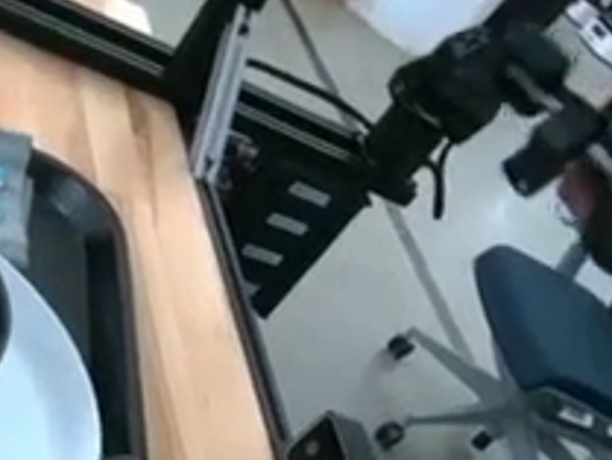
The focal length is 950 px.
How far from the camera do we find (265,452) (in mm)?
548

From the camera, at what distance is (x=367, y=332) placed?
8.752ft

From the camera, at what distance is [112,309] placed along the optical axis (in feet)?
1.87

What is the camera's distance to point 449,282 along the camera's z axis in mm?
3212

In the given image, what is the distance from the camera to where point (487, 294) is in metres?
2.35

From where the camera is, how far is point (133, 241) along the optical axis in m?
0.66

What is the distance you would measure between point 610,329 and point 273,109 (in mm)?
1719

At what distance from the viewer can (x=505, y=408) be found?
2.36m

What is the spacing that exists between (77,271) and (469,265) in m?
2.89

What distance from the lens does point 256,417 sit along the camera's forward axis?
0.57 meters

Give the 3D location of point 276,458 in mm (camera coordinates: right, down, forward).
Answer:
(-18, 133, 549)

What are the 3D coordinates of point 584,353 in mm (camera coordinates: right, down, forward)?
(615, 284, 2265)

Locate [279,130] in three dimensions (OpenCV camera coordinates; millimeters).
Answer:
(-29, -94, 937)

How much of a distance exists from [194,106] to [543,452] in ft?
6.03

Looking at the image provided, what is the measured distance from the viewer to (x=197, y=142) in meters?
0.82
